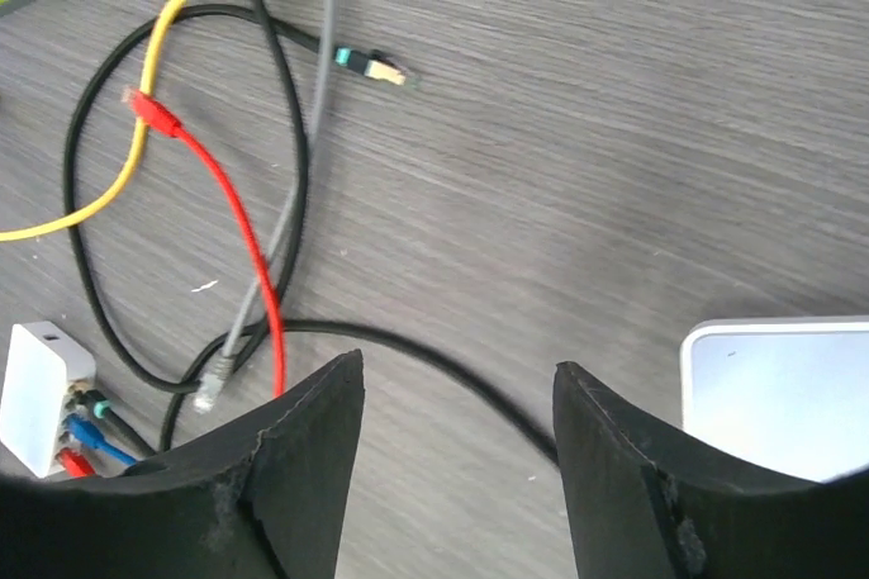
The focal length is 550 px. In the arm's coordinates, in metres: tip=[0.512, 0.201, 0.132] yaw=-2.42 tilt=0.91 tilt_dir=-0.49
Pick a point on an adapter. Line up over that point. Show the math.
Adapter: pixel (51, 364)
Spot straight below the gripper: (561, 331)
Error right in the picture ≈ -0.370 m
Error up in the picture ≈ -0.037 m
Picture right, in the arm's axes = (cos(yaw), sin(yaw)) = (cos(-2.42), sin(-2.42)) = (-0.751, -0.661)
Picture up, in the arm's axes = (-sin(yaw), cos(yaw)) = (0.661, -0.751)
Move = error right × picture right + error up × picture up = -0.370 × (-0.751, -0.661) + (-0.037) × (0.661, -0.751) = (0.253, 0.272) m
Goal = tip + move = (0.512, 0.201) + (0.253, 0.272) = (0.765, 0.473) m
Distance to move = √(0.253² + 0.272²) = 0.371 m
Lined up to begin with (within 0.02 m)? 0.371 ≥ 0.02, so no
